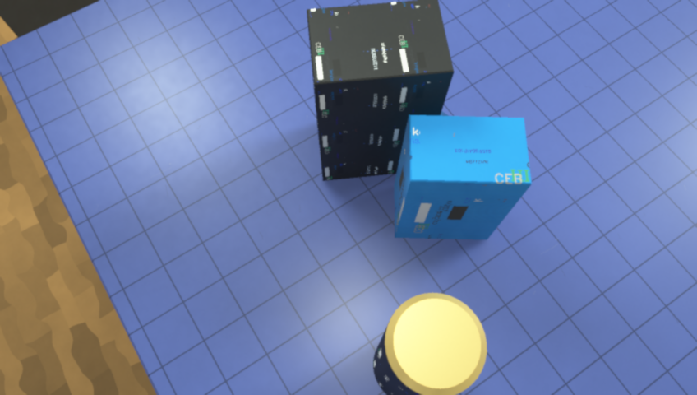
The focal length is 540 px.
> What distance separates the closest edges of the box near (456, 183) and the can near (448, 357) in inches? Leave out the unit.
2.9
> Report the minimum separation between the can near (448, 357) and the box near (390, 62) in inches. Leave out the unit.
5.1
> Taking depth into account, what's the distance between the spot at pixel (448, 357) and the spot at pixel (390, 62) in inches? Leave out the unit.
6.9
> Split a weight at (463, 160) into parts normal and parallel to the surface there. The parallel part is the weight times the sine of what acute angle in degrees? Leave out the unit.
0
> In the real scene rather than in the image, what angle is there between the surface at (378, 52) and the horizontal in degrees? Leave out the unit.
0
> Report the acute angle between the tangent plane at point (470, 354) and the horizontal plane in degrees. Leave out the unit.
0
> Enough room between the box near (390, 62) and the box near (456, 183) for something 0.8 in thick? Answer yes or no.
no
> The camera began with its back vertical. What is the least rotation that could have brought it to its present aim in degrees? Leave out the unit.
68
